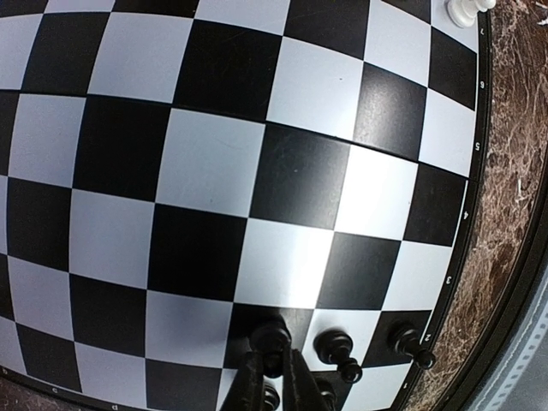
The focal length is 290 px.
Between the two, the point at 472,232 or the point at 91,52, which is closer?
the point at 91,52

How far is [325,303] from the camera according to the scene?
0.356 feet

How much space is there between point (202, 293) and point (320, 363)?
61 millimetres

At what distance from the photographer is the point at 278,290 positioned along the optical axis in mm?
104

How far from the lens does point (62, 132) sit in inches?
3.27

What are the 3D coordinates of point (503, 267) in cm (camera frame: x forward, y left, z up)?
(14.8, -15.6, -4.0)

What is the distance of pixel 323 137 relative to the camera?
9.8 cm

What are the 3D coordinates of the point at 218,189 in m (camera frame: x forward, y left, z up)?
(0.095, 0.016, 0.006)

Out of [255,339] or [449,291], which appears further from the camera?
[449,291]

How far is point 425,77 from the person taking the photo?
0.333ft

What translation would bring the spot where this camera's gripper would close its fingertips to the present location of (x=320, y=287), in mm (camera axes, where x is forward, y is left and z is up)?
(14, -18, 24)

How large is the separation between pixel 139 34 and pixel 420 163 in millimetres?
116

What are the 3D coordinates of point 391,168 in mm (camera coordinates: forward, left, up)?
(104, -48, 15)

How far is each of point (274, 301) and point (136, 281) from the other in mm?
51

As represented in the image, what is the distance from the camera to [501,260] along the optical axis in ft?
0.48

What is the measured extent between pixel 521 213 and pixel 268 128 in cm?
17.8

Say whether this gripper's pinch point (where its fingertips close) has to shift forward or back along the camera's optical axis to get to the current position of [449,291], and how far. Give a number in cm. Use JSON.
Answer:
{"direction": "forward", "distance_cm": 2.8}

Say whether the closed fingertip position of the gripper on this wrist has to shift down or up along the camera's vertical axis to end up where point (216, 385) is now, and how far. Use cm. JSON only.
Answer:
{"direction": "down", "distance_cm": 2.1}

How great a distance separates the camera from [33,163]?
83 millimetres

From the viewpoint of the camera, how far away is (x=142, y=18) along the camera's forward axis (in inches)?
3.21

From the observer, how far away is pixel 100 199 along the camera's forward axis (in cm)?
8.9

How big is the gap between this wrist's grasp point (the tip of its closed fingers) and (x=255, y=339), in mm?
11

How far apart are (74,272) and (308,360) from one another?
0.327 feet

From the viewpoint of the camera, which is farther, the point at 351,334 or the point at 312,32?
the point at 351,334

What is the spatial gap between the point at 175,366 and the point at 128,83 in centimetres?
10.7
